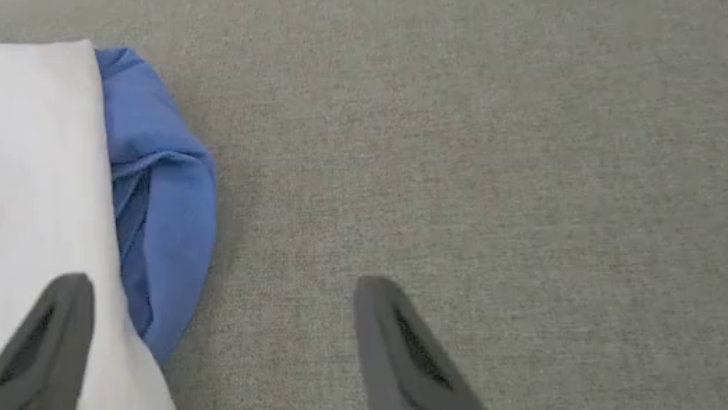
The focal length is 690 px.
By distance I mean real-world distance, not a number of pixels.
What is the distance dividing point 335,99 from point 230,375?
12.6 centimetres

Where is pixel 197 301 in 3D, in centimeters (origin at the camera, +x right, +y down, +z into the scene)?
(-5.5, 3.2, 22.2)

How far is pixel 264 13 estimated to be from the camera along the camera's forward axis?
0.334 meters

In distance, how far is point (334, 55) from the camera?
0.305m

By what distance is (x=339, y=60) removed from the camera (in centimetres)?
30.1

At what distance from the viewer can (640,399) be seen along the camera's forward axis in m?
0.197

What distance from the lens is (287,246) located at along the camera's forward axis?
0.234 metres

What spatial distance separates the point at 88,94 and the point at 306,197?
0.296 ft

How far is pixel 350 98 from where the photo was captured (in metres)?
0.283

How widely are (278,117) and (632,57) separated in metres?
0.139

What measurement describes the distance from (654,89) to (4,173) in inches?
9.67

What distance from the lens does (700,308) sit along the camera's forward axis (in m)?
0.214

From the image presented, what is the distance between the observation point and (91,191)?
0.220 meters

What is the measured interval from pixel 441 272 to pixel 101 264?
0.107 m

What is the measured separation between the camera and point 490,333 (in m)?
0.210

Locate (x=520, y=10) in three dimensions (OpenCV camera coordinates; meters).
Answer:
(0.066, -0.084, 0.316)

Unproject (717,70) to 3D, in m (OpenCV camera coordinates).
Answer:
(0.129, -0.050, 0.282)

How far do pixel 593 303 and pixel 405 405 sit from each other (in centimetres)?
14.5
